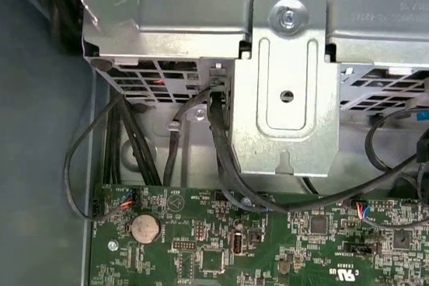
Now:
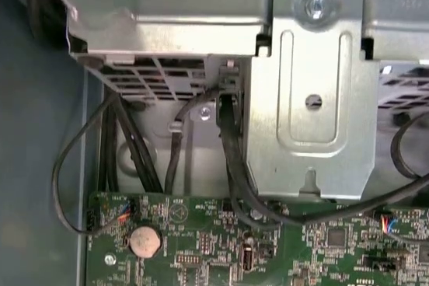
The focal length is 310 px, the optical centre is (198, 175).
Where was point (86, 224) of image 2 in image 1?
[92, 212]
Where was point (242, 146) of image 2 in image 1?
[228, 136]
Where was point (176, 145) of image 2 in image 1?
[174, 143]
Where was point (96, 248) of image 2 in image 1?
[100, 235]
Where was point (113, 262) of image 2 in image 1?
[116, 248]
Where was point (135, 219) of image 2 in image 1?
[136, 208]
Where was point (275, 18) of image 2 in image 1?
[254, 28]
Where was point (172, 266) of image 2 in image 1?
[169, 252]
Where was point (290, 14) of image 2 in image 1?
[266, 25]
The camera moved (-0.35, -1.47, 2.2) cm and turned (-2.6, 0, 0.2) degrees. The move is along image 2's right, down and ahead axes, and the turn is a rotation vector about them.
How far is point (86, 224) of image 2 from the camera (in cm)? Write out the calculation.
In image 1: (92, 212)
Lens distortion: small
Without the rotation = (92, 212) rotated by (2.6, 0, -0.2) degrees = (93, 198)
Parallax in y = 198 − 224 = -26 px
Pixels from centre = 198 − 175 = 23 px
Depth = (focal length × move down − pixels from centre × move ahead) ÷ parallax = (310 × (-1.47) − 23 × 2.2) ÷ (-26) = (-455.7 − 50.6) ÷ (-26) = -506.3 ÷ (-26) = 19.5 cm
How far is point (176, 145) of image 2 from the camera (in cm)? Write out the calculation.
In image 1: (174, 143)
Lens distortion: small
Without the rotation = (174, 143) rotated by (2.6, 0, -0.2) degrees = (174, 129)
Parallax in y = 129 − 145 = -16 px
Pixels from centre = 129 − 175 = -46 px
Depth = (focal length × move down − pixels from centre × move ahead) ÷ parallax = (310 × (-1.47) − (-46) × 2.2) ÷ (-16) = (-455.7 − (-101.2)) ÷ (-16) = -354.5 ÷ (-16) = 22.2 cm
